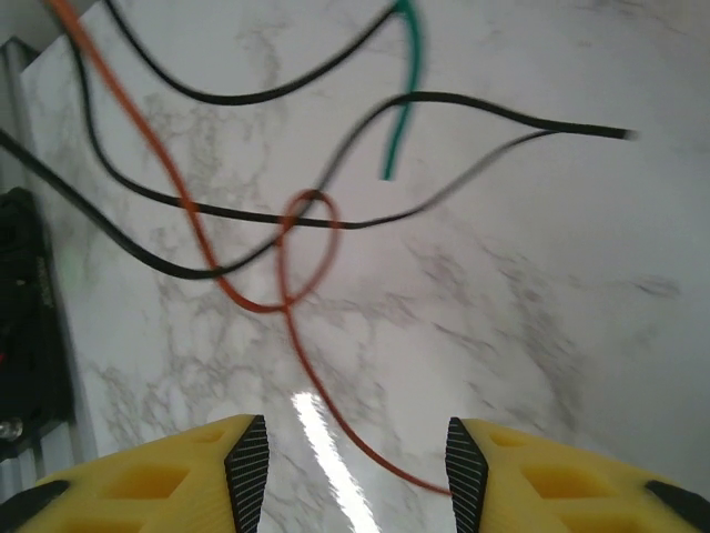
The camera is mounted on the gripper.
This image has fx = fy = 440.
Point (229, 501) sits 70mm from the camera.
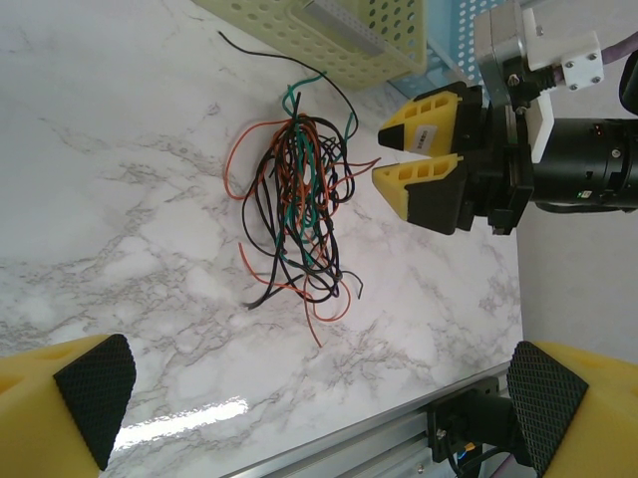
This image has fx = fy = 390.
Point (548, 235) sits 759mm from the camera.
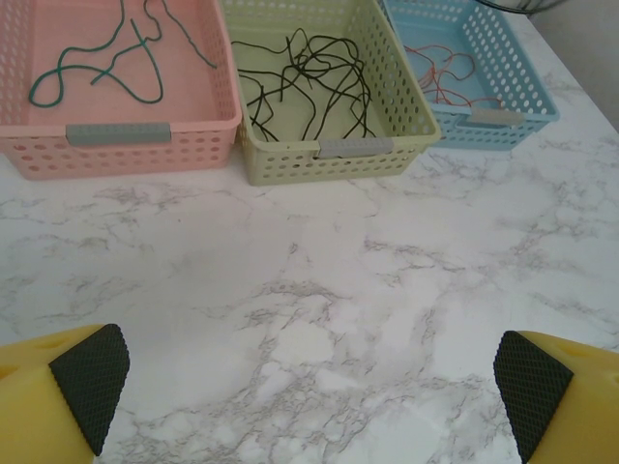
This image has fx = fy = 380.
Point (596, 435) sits 64mm from the camera.
